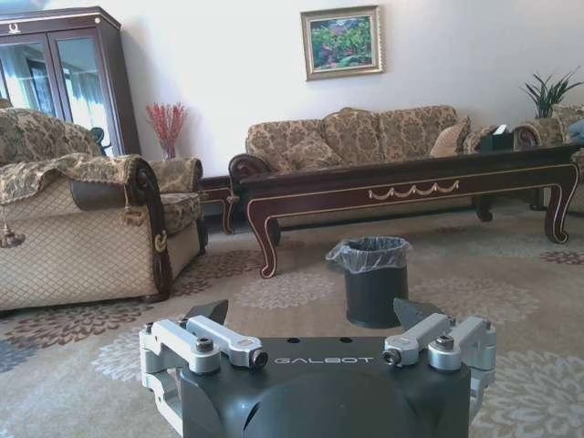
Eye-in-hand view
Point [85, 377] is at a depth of 107.2 centimetres.
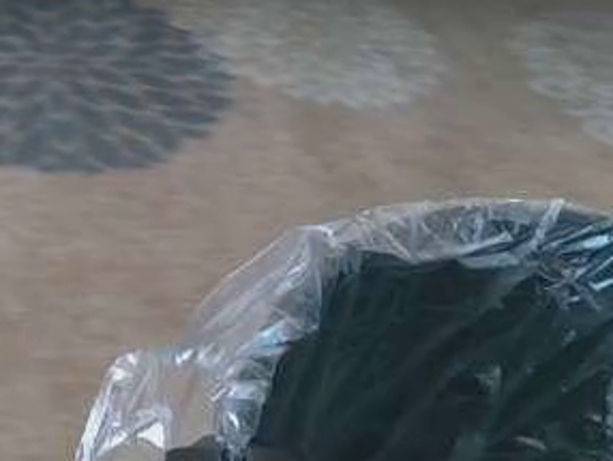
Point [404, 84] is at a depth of 100.0 centimetres.
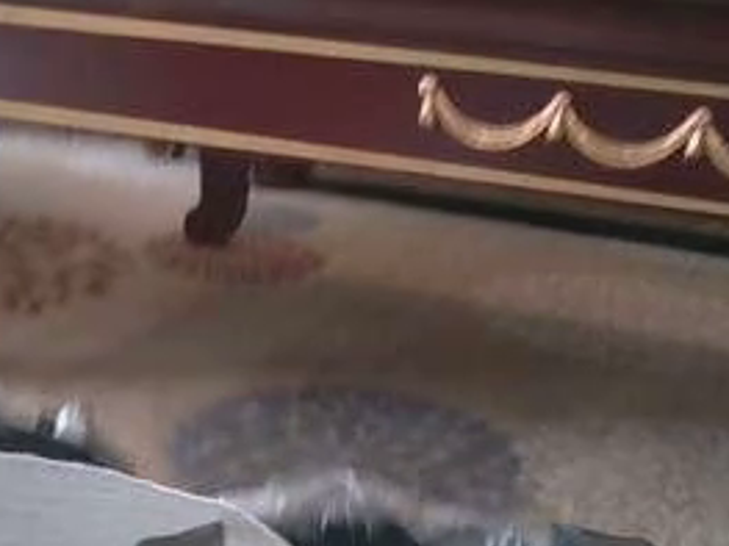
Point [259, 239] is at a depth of 186.6 centimetres.
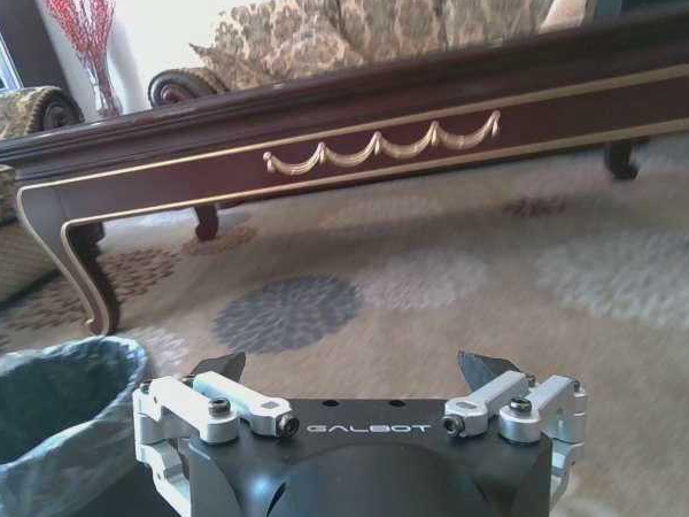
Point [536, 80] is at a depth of 79.1 centimetres.
